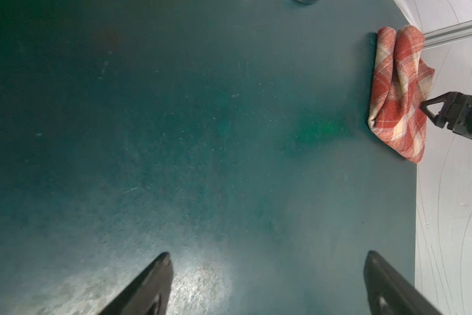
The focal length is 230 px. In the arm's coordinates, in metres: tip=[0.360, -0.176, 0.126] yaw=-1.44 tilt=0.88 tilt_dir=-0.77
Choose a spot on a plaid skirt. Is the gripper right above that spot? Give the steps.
Plaid skirt: at (399, 97)
Where the gripper would land: (169, 212)
Offset right in the image ≈ 0.379 m
Offset up in the image ≈ 0.129 m
Image right, in the arm's axes = (cos(yaw), sin(yaw)) = (cos(-1.44), sin(-1.44)) = (0.130, -0.991)
Image up, in the arm's axes = (-sin(yaw), cos(yaw)) = (0.991, 0.130)
Move = offset right * image right + offset up * image up = 0.379 * (0.130, -0.991) + 0.129 * (0.991, 0.130) = (0.177, -0.359) m
Target = tip + move = (0.360, -0.176) + (0.177, -0.359) = (0.537, -0.535) m
Length of the move = sqrt(0.177^2 + (-0.359)^2) = 0.400 m
Lined up (within 0.02 m)? 0.400 >= 0.02, so no
